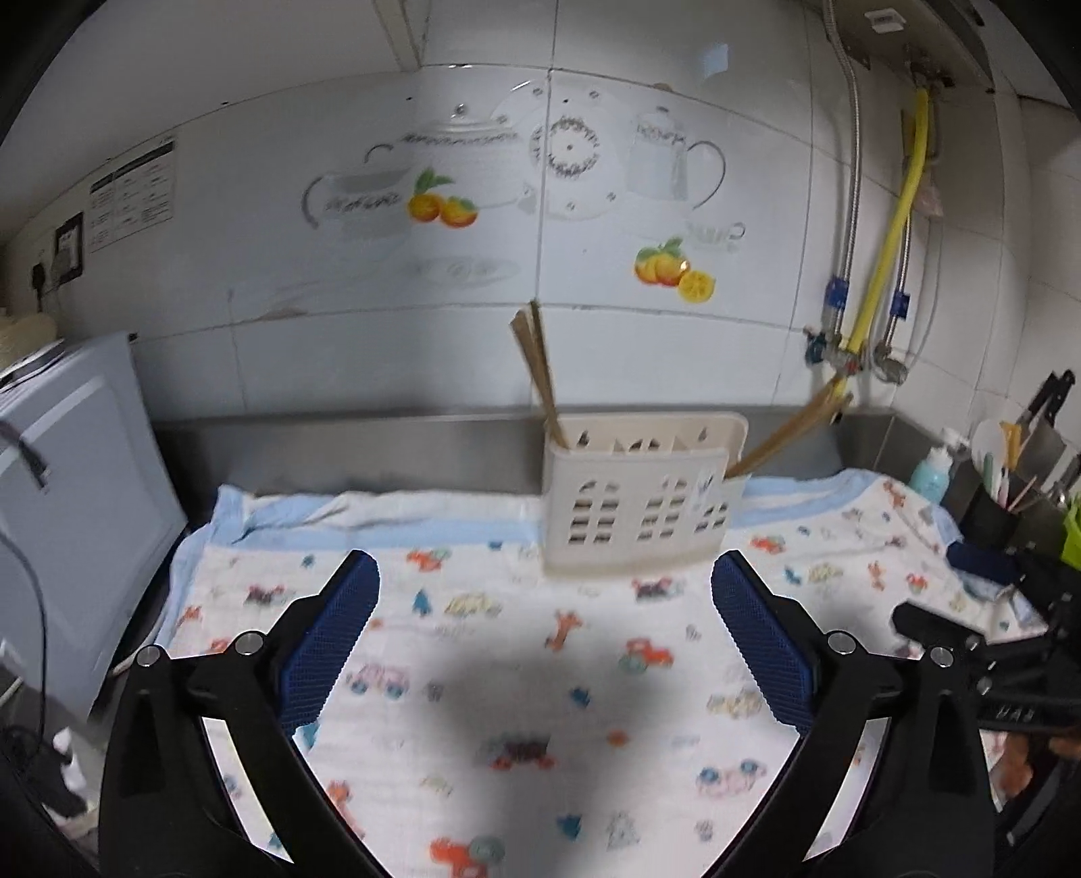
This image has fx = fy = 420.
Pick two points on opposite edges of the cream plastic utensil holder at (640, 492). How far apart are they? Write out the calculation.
Physical size ≈ 14.4 cm
Edge pixels: (645, 414), (645, 566)
Size in the image = 566 - 414 = 152 px
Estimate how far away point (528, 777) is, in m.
0.208
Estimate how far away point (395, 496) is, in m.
0.415
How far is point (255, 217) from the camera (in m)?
0.296
